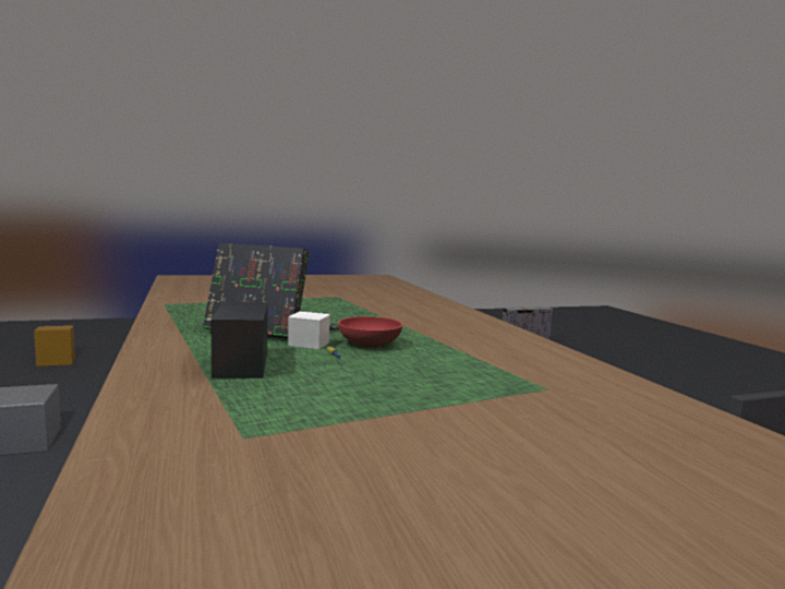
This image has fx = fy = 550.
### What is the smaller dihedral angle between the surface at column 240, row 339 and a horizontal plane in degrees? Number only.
90

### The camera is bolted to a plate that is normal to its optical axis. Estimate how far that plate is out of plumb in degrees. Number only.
9

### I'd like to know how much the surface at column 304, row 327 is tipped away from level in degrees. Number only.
90

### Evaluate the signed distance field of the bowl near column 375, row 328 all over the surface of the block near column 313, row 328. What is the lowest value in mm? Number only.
12

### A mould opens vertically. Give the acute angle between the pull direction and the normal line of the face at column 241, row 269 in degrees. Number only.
69

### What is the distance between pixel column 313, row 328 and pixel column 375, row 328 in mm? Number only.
113

